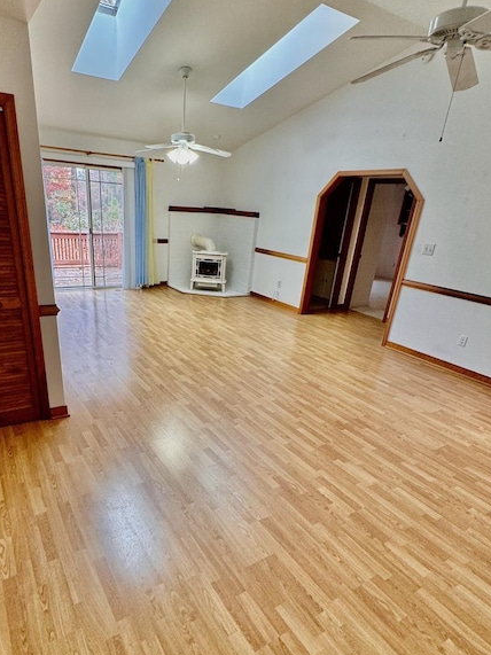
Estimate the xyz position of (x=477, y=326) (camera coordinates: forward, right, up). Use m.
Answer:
(4.19, 2.32, -0.05)

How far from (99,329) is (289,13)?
3.64 metres

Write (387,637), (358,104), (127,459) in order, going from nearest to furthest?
1. (387,637)
2. (127,459)
3. (358,104)

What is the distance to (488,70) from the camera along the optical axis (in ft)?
13.3

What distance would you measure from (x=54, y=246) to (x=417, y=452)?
6.74 m

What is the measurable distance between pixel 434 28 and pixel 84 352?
3.64m

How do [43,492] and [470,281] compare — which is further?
[470,281]

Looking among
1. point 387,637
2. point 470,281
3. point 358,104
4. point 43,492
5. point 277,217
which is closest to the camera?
point 387,637

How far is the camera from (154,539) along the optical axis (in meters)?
1.72

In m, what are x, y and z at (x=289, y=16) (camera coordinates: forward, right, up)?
(3.83, 0.34, 2.66)

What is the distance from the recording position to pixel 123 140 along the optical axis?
654cm

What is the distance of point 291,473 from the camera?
92.7 inches

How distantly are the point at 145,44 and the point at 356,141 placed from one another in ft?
8.91

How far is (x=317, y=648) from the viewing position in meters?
1.32

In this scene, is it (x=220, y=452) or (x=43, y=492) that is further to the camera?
(x=220, y=452)

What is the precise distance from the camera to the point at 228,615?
1.40m

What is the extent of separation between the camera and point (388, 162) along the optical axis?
4990mm

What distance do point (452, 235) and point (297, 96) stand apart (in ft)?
9.12

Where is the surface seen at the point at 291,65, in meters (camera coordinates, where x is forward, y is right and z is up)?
(4.86, 0.47, 2.88)

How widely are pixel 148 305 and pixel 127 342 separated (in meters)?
1.79

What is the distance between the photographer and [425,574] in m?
1.73

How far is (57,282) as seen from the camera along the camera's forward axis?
6970 millimetres

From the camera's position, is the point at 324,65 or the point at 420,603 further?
the point at 324,65
